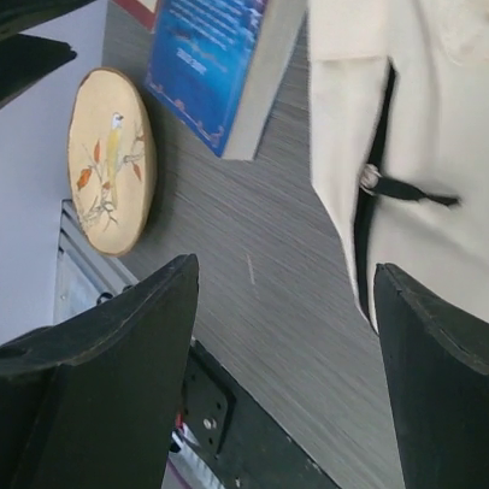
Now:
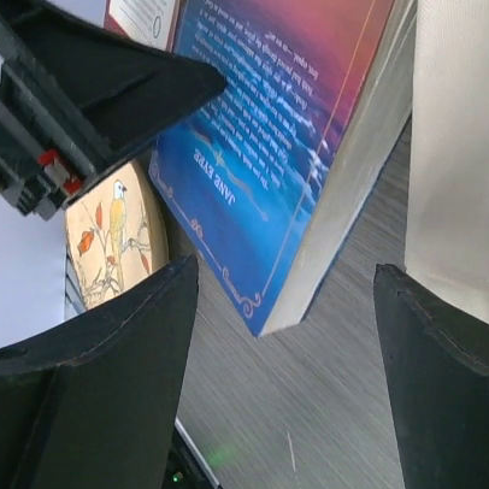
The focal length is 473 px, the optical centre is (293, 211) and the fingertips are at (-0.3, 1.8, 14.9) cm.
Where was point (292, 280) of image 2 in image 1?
[244, 107]
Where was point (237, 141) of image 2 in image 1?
[206, 28]
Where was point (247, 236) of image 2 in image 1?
[214, 90]
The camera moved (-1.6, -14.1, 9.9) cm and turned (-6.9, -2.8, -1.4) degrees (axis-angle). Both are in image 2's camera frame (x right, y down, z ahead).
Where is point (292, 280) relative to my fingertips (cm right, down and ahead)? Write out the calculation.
In image 1: (244, 107)
Lens distortion: small
With the camera's turn undone = (244, 107) rotated by (6.9, 2.8, 1.4) degrees = (269, 45)
Shift in y = 45 − 280 = -235 px
Pixels from centre = 45 − 211 = -166 px
Depth = (focal length × move down − pixels from centre × move ahead) / shift = (473 × (-14.1) − (-166) × 9.9) / (-235) = (-6669.3 − (-1643.4)) / (-235) = -5025.9 / (-235) = 21.4 cm
Right of the camera = (x − centre x) × depth / focal length = (292 − 293) × 21.4 / 473 = 0.0 cm
Down from the camera = (y − centre y) × depth / focal length = (280 − 211) × 21.4 / 473 = 3.1 cm
Offset = (right, down, depth) − fingertips = (0.0, 3.1, 21.4) − (-0.3, 1.8, 14.9) = (0.3, 1.3, 6.5) cm
Would closing now pinch that exact spot? no
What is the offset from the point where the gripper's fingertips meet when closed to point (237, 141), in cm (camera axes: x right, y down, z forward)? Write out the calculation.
In image 1: (206, 28)
Lens distortion: small
With the camera's turn undone = (206, 28) rotated by (6.9, 2.8, 1.4) degrees = (231, -41)
Shift in y = -41 − 141 = -182 px
Pixels from centre = -41 − 211 = -252 px
Depth = (focal length × move down − pixels from centre × move ahead) / shift = (473 × (-14.1) − (-252) × 9.9) / (-182) = (-6669.3 − (-2494.8)) / (-182) = -4174.5 / (-182) = 22.9 cm
Right of the camera = (x − centre x) × depth / focal length = (237 − 293) × 22.9 / 473 = -2.7 cm
Down from the camera = (y − centre y) × depth / focal length = (141 − 211) × 22.9 / 473 = -3.4 cm
Offset = (right, down, depth) − fingertips = (-2.7, -3.4, 22.9) − (-0.3, 1.8, 14.9) = (-2.4, -5.2, 8.0) cm
Would closing now pinch that exact spot? no
